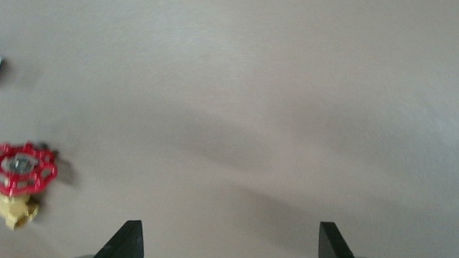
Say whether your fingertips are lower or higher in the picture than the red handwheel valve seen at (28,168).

Lower.

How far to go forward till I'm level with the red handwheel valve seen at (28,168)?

79 millimeters.

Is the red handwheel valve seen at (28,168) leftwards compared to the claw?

Yes.

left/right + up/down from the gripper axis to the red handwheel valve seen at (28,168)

170 millimeters left, 20 millimeters up.

